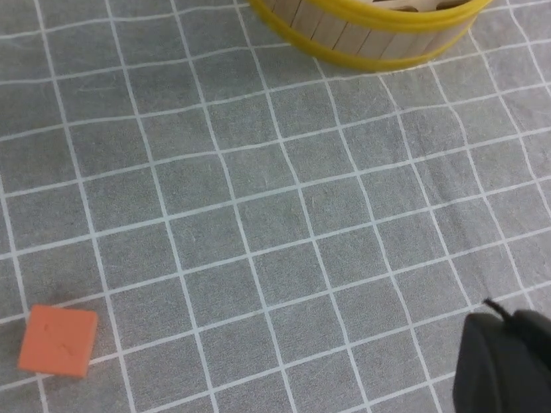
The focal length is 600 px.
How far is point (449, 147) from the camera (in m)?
0.48
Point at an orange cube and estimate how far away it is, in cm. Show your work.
Position in the image: (57, 344)
Opposite edges: (24, 336), (92, 345)
Apparent span = √((92 - 24)² + (345 - 336)²) = 69 px
True span ≈ 3.7 cm
Distance from the camera = focal length × true span / apparent span = 600 × 3.7 / 69 = 32.2 cm
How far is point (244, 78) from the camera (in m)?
0.46
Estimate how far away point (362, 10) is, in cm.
41.7
